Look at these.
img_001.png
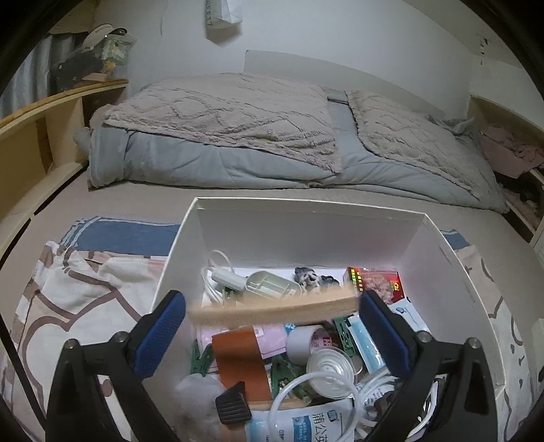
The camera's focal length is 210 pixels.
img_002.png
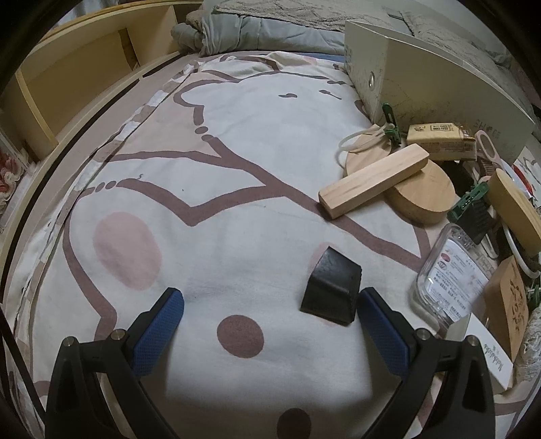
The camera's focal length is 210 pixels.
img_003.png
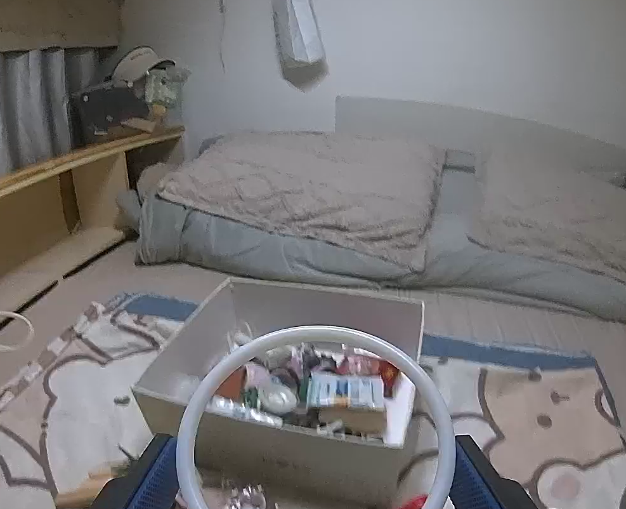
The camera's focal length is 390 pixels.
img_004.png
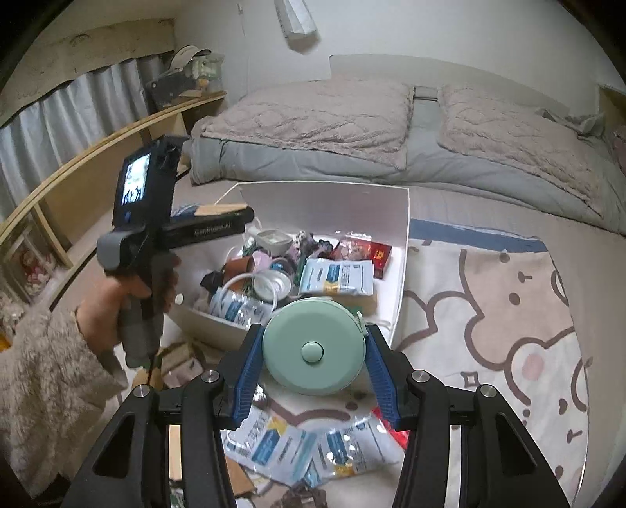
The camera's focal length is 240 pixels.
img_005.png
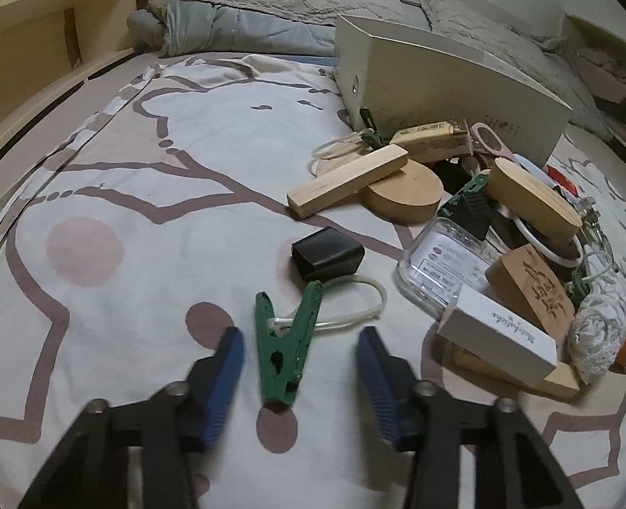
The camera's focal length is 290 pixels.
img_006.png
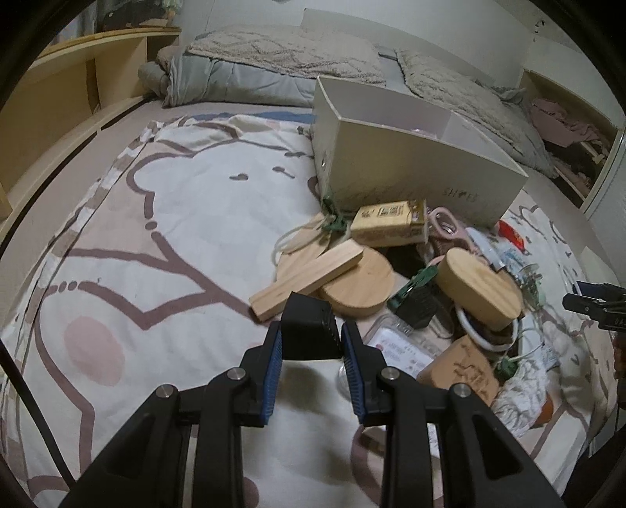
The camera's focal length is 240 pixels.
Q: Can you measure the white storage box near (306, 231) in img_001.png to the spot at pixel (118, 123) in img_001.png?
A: 55 centimeters
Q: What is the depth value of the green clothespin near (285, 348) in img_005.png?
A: 11 centimeters
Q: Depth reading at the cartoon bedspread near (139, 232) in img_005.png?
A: 15 centimeters
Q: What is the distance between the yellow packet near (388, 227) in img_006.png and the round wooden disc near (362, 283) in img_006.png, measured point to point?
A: 6 centimeters
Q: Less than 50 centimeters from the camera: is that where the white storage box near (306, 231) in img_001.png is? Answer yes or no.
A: yes
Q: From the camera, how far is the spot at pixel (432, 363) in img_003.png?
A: 56 centimeters
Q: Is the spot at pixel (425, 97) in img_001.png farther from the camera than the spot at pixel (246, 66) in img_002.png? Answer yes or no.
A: yes
